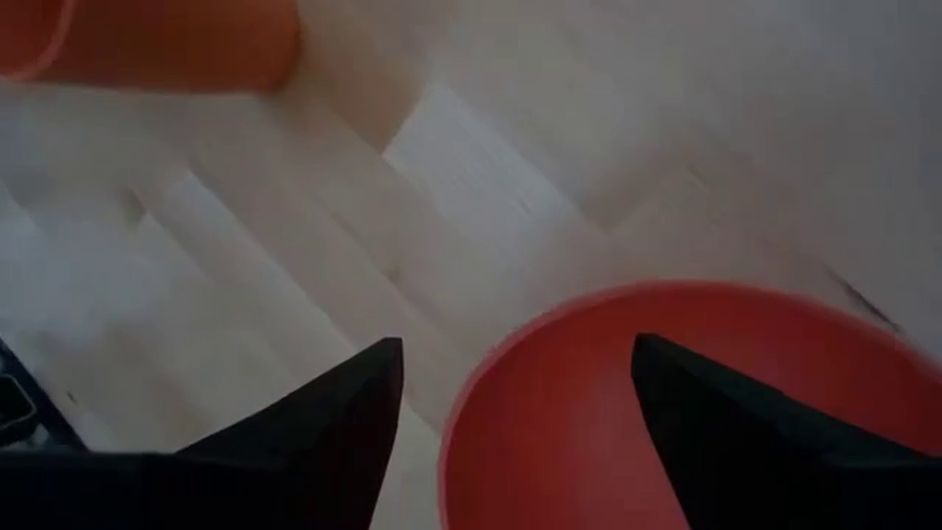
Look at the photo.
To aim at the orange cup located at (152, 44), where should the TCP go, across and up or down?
left by 12.1 cm, then up by 7.0 cm
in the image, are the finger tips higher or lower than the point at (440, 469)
higher
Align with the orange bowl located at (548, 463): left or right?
right
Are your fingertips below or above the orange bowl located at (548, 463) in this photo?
above
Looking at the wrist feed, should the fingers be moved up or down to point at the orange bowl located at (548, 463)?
down
